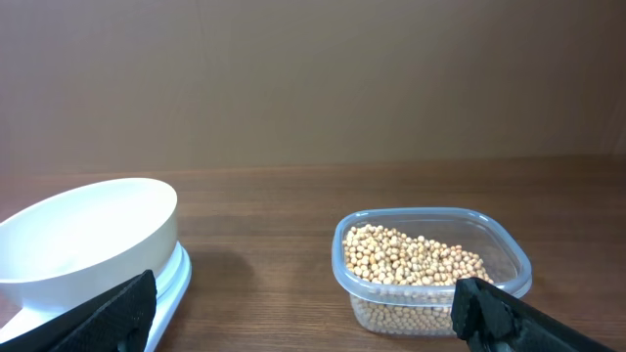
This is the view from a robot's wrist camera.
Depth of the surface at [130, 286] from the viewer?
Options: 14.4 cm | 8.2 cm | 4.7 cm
8.2 cm
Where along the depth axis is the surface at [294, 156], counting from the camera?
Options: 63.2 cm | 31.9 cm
63.2 cm
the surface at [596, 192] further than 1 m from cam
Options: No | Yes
No
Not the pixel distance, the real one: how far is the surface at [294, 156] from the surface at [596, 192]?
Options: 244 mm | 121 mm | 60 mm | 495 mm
495 mm
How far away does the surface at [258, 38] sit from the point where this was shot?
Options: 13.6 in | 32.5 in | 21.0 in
21.0 in
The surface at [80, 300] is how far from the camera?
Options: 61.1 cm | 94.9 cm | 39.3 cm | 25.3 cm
25.3 cm
